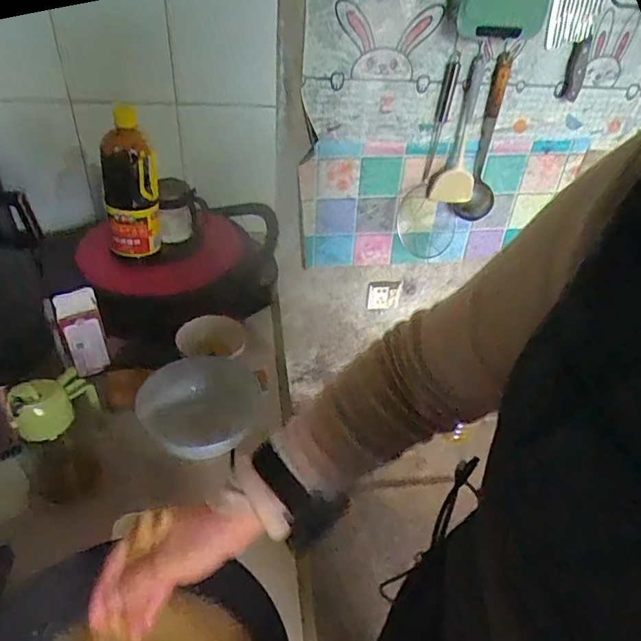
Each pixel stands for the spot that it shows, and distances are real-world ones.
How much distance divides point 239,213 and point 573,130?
754mm

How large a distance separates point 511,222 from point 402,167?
33.7 cm

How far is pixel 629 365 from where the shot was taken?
0.825 feet

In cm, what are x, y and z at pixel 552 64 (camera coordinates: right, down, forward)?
(47.6, -52.5, 107.3)

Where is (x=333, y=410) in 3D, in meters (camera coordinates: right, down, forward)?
(0.010, 0.073, 0.430)

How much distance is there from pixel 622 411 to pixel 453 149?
1003 mm

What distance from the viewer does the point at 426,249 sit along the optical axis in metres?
1.28

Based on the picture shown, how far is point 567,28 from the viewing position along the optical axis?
1.03 meters

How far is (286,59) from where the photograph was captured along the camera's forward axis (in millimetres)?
981

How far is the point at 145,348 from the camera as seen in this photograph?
96.3 centimetres

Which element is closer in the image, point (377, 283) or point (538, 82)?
point (538, 82)

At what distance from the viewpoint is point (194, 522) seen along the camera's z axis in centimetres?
42.2

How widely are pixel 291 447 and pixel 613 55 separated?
1.12m

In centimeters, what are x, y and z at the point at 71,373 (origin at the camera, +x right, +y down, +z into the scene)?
(-30.2, 6.4, 63.4)

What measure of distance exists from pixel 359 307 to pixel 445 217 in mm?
327

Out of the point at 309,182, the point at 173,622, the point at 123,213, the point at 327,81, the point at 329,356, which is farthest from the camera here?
the point at 329,356

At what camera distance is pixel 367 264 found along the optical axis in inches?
50.78

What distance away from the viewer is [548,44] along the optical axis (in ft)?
3.41

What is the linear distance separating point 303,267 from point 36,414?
0.75m

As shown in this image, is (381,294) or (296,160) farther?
(381,294)

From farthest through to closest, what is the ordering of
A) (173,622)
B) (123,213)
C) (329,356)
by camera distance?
(329,356) > (123,213) > (173,622)

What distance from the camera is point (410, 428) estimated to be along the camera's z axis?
43.5 centimetres

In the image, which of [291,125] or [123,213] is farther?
[291,125]
